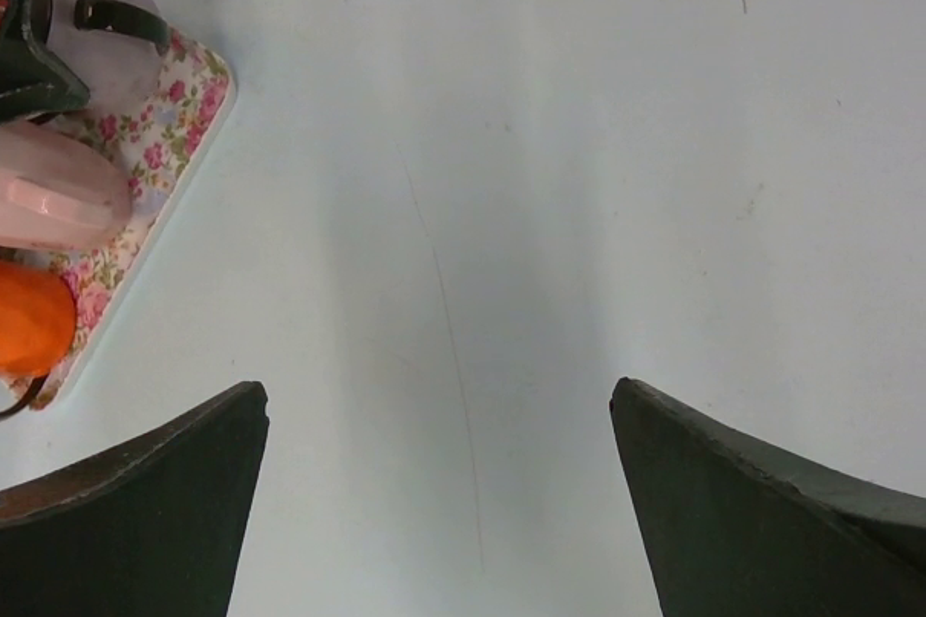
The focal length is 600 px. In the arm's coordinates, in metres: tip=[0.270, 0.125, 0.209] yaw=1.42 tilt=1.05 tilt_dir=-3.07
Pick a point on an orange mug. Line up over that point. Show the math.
Orange mug: pixel (9, 311)
Going straight down, the gripper lands at: (568, 397)
Gap right in the picture ≈ -0.357 m
Gap up in the picture ≈ 0.058 m
Picture right, in the arm's axes = (cos(yaw), sin(yaw)) = (cos(1.42), sin(1.42)) = (0.150, 0.989)
Picture up, in the arm's axes = (-sin(yaw), cos(yaw)) = (-0.989, 0.150)
Move = gap right * picture right + gap up * picture up = -0.357 * (0.150, 0.989) + 0.058 * (-0.989, 0.150) = (-0.111, -0.344) m
New position = tip + move = (0.270, 0.125) + (-0.111, -0.344) = (0.159, -0.219) m
Distance to move = sqrt((-0.111)^2 + (-0.344)^2) = 0.361 m
Lined up to begin with (within 0.02 m)? 0.361 >= 0.02, so no
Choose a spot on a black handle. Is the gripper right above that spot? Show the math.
Black handle: pixel (107, 16)
Going straight down, the gripper lands at: (568, 397)
Gap right in the picture ≈ -0.200 m
Gap up in the picture ≈ 0.189 m
Picture right, in the arm's axes = (cos(yaw), sin(yaw)) = (cos(1.42), sin(1.42)) = (0.150, 0.989)
Picture up, in the arm's axes = (-sin(yaw), cos(yaw)) = (-0.989, 0.150)
Move = gap right * picture right + gap up * picture up = -0.200 * (0.150, 0.989) + 0.189 * (-0.989, 0.150) = (-0.217, -0.169) m
New position = tip + move = (0.270, 0.125) + (-0.217, -0.169) = (0.053, -0.044) m
Distance to move = sqrt((-0.217)^2 + (-0.169)^2) = 0.275 m
Lined up (within 0.02 m)? 0.275 >= 0.02, so no
